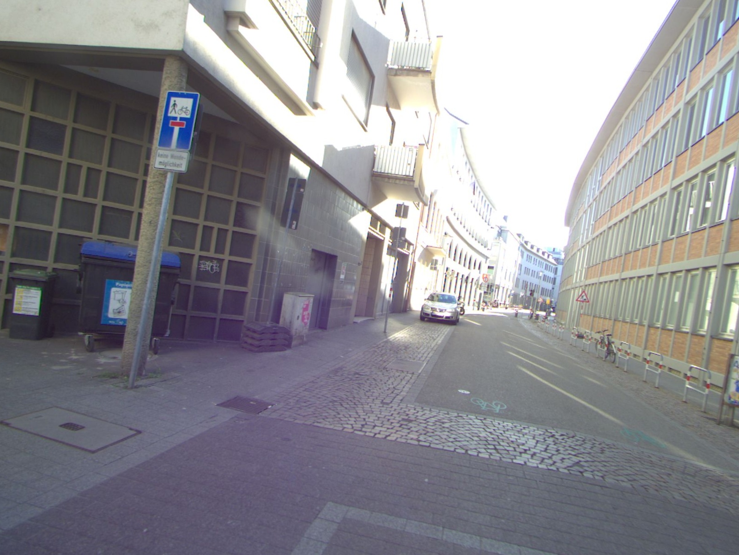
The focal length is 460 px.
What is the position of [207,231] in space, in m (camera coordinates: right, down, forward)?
(-2.80, -0.76, 7.92)

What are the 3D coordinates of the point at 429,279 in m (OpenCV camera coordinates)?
(4.53, 0.17, 34.39)

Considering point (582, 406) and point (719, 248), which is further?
point (719, 248)

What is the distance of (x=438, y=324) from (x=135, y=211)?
1592 centimetres

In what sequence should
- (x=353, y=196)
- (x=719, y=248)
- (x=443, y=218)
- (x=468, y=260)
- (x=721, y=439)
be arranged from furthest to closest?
(x=468, y=260)
(x=443, y=218)
(x=719, y=248)
(x=353, y=196)
(x=721, y=439)

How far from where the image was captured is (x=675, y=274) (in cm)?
1640

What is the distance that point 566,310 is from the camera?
42.1 meters

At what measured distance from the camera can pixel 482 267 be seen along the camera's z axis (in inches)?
2822

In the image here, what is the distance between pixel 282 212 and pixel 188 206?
164cm

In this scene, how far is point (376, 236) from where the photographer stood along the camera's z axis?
16147 mm

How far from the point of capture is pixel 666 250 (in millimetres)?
17319

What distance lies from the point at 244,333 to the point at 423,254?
21.4 meters

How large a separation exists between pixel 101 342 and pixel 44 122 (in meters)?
3.15

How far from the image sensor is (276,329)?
8.16m

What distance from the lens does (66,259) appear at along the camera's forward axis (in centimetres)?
688

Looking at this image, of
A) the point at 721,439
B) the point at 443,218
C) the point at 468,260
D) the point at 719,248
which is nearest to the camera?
the point at 721,439

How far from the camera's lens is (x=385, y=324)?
1701 centimetres

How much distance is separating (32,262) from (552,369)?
1091 centimetres

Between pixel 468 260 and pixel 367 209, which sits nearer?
pixel 367 209

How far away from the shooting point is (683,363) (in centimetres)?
1427

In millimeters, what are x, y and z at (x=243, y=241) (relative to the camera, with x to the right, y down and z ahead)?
(-2260, -611, 8206)

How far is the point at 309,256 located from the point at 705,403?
9599 mm

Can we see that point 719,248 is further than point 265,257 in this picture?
Yes
